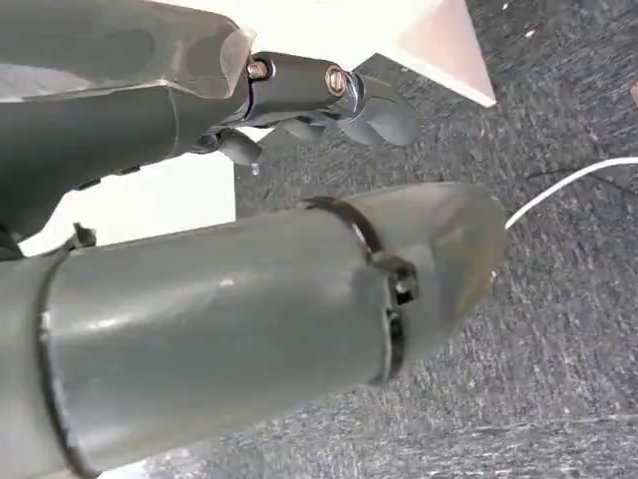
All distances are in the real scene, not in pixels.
[INFO] Distance (point column 587, row 346, point column 477, row 155): 35 cm.
[INFO] point column 234, row 193 to point column 490, row 147 dist: 76 cm.
[INFO] sensor-to-point column 518, row 300 distance: 64 cm.
[INFO] deeper object, point column 234, row 193 vs point column 490, row 147: Point column 234, row 193.
[INFO] camera range to point column 539, row 66: 70 cm.
